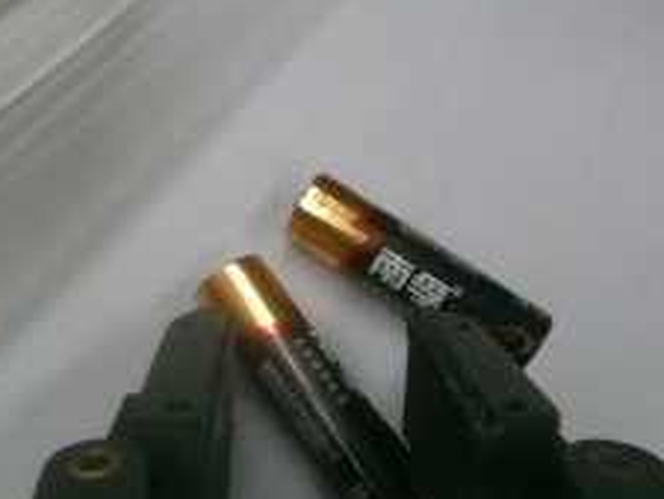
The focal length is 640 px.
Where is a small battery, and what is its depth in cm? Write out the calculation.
Position in the image: (355, 237)
Endpoints: (300, 201), (537, 352)
Size in pixels = √((537 - 300)² + (352 - 201)²) = 281 px
Actual size ≈ 4.9 cm
Depth = focal length × actual size / size in pixels = 640 × 4.9 / 281 = 11.2 cm
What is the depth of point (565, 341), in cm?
12.9
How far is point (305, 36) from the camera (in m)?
0.148
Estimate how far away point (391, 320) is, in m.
0.125
